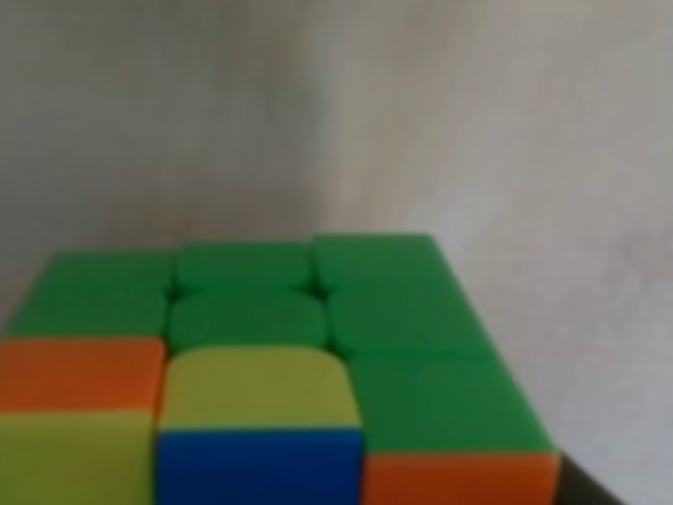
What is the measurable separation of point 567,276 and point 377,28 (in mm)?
67

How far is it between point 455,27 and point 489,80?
0.01 meters

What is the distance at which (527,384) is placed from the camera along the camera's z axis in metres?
0.21

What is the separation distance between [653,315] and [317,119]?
8.8 centimetres

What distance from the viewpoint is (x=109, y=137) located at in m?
0.18

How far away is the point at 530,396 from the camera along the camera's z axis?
213 mm

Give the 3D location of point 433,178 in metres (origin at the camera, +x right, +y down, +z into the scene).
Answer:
(0.020, -0.015, 0.195)

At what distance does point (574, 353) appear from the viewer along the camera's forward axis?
212 mm

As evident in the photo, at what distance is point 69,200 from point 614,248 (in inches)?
4.47

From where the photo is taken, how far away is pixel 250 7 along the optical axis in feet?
0.59

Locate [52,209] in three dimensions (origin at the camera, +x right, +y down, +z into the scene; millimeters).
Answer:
(-54, -8, 183)

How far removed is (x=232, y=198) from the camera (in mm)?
188

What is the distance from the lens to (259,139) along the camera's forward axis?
0.610ft

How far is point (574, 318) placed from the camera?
0.21 meters

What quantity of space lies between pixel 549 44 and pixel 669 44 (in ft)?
0.08

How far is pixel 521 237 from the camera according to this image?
20.2cm

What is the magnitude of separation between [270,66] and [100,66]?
0.103ft

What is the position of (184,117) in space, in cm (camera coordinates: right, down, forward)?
(-2.9, -2.6, 18.2)
